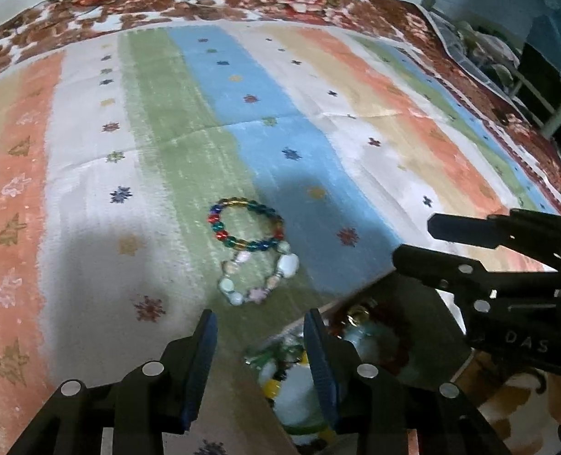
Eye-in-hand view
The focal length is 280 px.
Input: what's the gap in depth from the surface at (406, 380) to the surface at (482, 127)
Give it in cm. Round it. Reply in plain English.
Output: Around 41 centimetres, I think.
Input: Depth of the surface at (138, 206) from the viewer in cm? Round it. Reply in plain English.
Output: About 24 centimetres.
Input: So which is further, the surface at (197, 210) or the surface at (402, 155)? Reply in plain English.
Output: The surface at (402, 155) is further away.
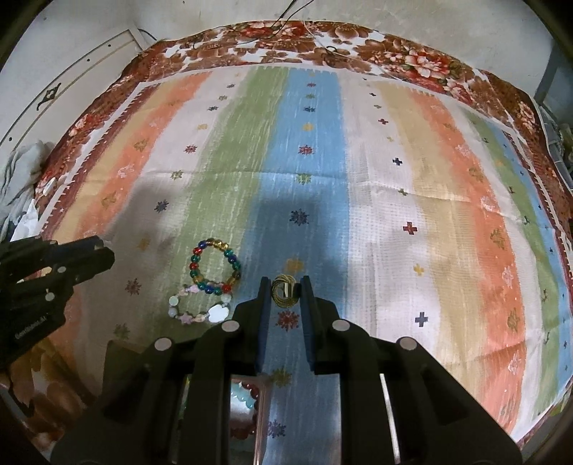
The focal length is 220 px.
Input: what's the gap in depth from the surface at (136, 136) to the surface at (197, 69)
Give it in cm. Round it. Reply in plain English.
Output: Around 15 centimetres, I think.
Input: Depth of the surface at (285, 201) from the viewer in cm? Round it. Reply in plain English.
Output: About 27 centimetres.
Input: So which is further, the surface at (197, 322) or the surface at (175, 253)? Reply in plain English.
Output: The surface at (175, 253) is further away.
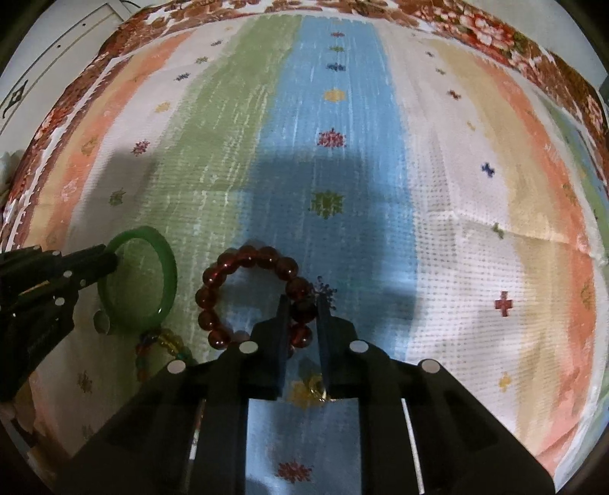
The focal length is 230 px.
Input: what's the gap in depth from the surface at (329, 216) to the surface at (348, 63)
Give it in cm. Round it. Reply in plain English.
Output: Around 6 centimetres, I think.
Input: Depth of the surface at (406, 229) from the viewer in cm? Round it. Reply in plain English.
Output: About 14 centimetres.
Input: So which is further, the surface at (287, 368) or the surface at (404, 217)? Reply in plain English.
Output: The surface at (404, 217) is further away.
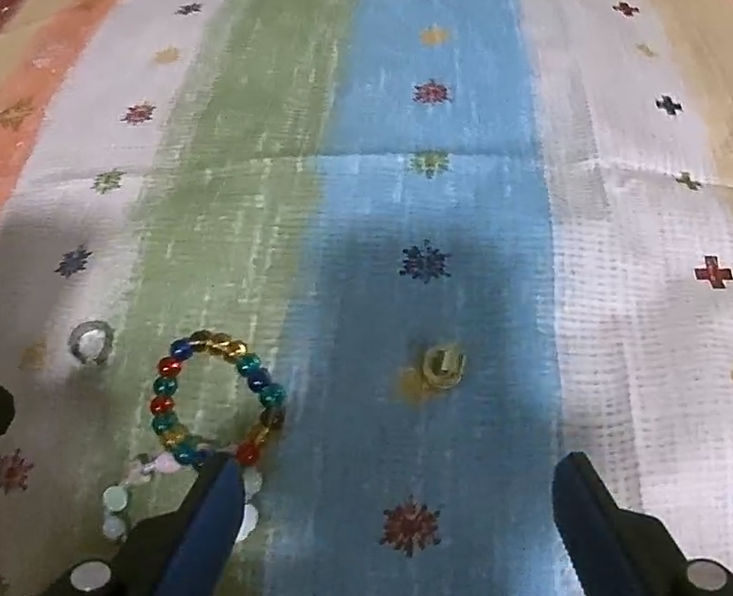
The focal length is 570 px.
Input: what's the gap in depth from the surface at (318, 542) to the surface at (458, 247)
Give it in cm. Round it. Reply in plain English.
Output: Around 6 centimetres, I think.
Input: Depth of the surface at (667, 407) from the viewer in cm? Round it. Reply in plain English.
Output: About 20 centimetres.
Input: So which is further, the surface at (191, 404) or the surface at (62, 111)? Reply in plain English.
Output: The surface at (62, 111) is further away.
